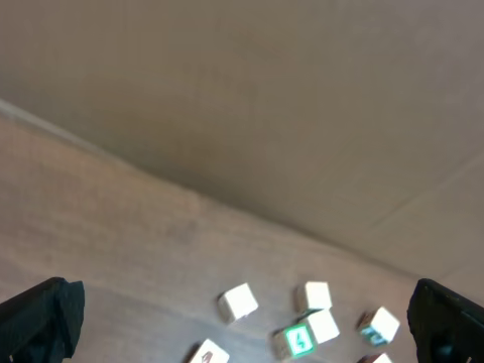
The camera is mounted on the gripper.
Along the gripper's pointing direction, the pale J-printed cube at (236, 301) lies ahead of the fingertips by 20.0 cm.
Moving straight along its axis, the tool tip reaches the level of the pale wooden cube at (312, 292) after 23.1 cm.
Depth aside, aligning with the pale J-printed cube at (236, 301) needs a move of 0.3 cm right and 21.1 cm down.
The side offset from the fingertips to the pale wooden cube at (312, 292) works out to 9.6 cm right.
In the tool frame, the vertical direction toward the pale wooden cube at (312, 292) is down.
